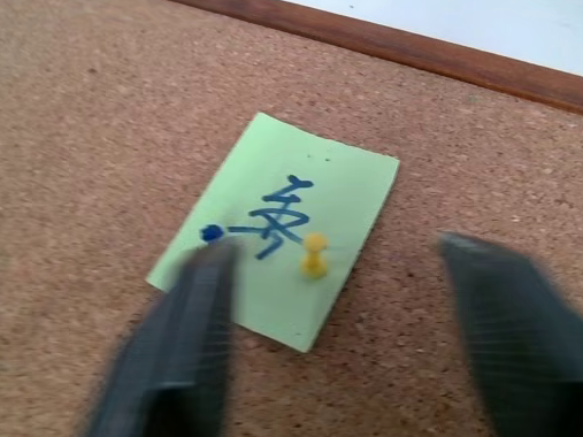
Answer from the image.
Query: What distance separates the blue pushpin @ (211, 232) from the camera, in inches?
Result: Looks like 5.2 inches.
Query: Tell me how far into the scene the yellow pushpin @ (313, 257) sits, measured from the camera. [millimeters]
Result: 126 millimeters, roughly.
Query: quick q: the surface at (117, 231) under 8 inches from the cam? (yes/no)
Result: Yes.
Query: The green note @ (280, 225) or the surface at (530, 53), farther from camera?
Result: The surface at (530, 53), I'd say.
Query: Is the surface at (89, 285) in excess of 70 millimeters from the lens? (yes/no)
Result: Yes.
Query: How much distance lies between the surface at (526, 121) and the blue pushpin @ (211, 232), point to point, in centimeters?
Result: That's roughly 11.2 centimeters.
